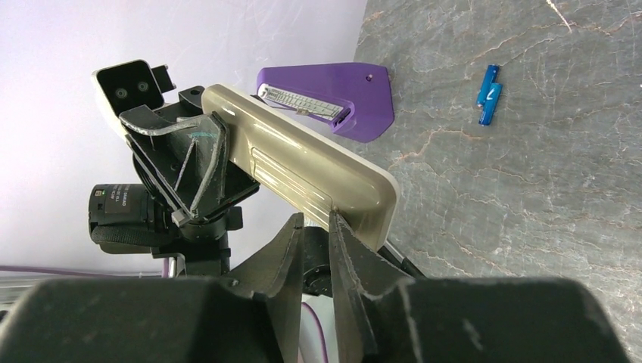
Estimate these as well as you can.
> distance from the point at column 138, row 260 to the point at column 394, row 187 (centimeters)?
71.8 cm
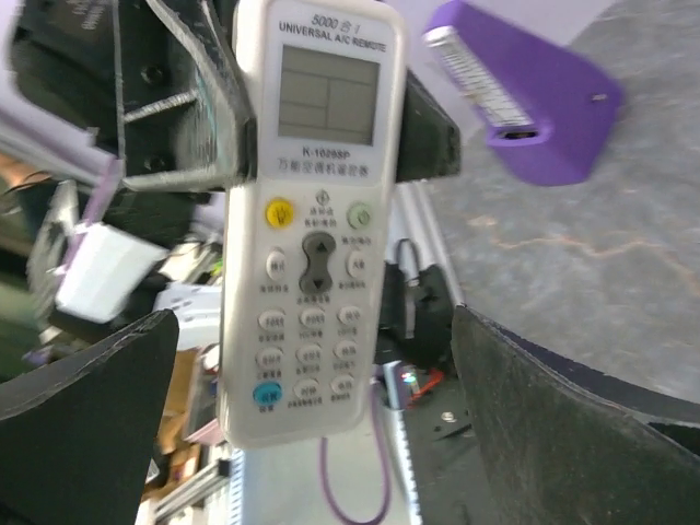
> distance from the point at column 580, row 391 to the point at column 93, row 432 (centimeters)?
9.2 cm
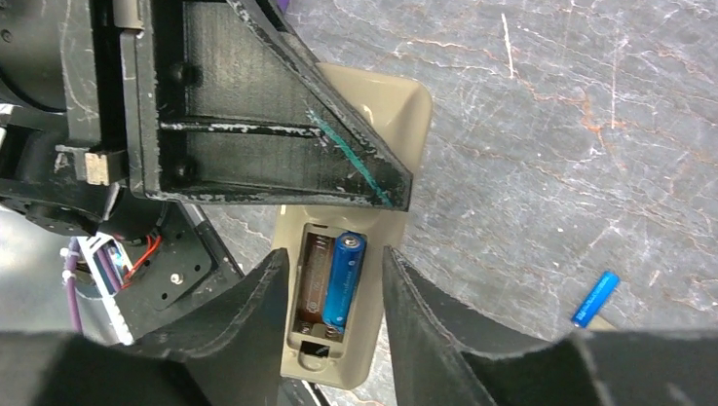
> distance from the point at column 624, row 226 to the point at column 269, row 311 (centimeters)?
29.8 cm
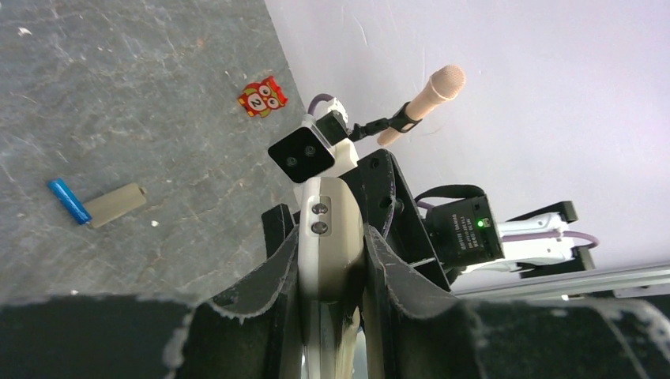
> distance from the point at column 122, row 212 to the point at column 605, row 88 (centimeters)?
79.7 cm
